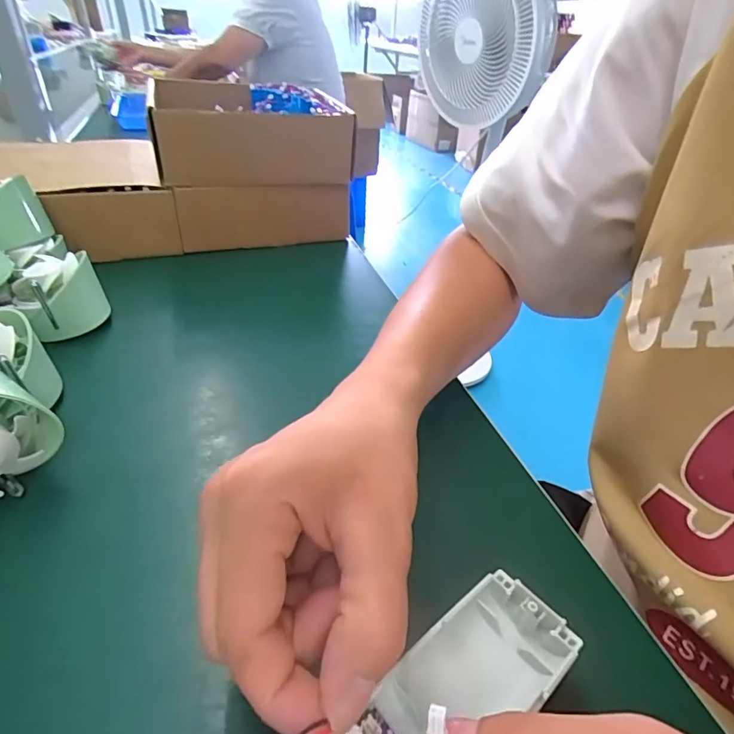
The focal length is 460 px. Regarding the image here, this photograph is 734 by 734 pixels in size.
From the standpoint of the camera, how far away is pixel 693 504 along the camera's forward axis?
212 millimetres

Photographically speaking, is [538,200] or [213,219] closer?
[538,200]

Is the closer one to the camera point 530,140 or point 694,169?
point 694,169

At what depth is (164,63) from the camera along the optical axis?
5.952ft

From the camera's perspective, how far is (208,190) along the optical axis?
48.0 cm

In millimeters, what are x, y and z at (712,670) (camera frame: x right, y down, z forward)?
(152, 133, 203)

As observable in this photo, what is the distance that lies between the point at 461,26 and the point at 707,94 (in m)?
1.06

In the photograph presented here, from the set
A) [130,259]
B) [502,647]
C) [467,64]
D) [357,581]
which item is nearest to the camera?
[357,581]

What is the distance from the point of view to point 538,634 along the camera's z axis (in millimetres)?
190

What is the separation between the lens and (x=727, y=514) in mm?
207

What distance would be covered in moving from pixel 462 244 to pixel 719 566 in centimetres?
23.7

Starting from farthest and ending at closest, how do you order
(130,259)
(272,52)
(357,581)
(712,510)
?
(272,52) > (130,259) > (712,510) > (357,581)

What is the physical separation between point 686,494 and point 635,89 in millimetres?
184

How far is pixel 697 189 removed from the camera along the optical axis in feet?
0.61

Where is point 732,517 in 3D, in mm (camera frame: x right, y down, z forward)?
(163, 67, 206)

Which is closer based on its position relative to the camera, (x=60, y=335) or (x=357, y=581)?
(x=357, y=581)

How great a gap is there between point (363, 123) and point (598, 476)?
8.971ft

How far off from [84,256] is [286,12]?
1557 mm

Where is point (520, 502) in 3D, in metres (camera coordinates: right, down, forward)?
(0.088, 0.078, 0.264)

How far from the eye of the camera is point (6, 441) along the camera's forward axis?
230mm

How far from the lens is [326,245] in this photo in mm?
573

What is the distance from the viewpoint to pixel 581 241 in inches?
9.87

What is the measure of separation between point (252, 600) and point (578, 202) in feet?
0.78
